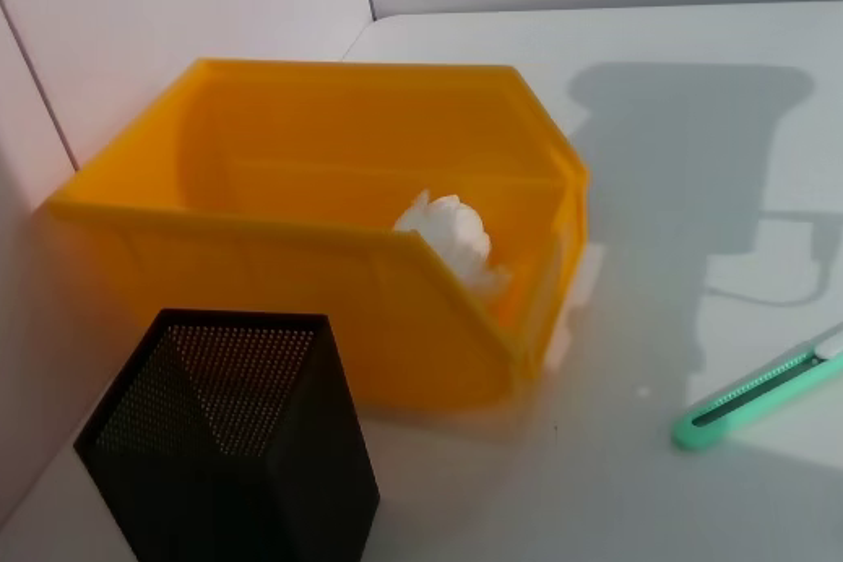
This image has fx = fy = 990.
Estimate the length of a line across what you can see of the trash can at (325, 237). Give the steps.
True size: about 26.1 cm
Edge pixels: (47, 230), (583, 244)
Size in pixels = sqrt((583 - 47)^2 + (244 - 230)^2) = 536 px
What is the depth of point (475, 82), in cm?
48.1
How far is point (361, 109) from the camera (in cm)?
51.0
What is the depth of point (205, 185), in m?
0.54
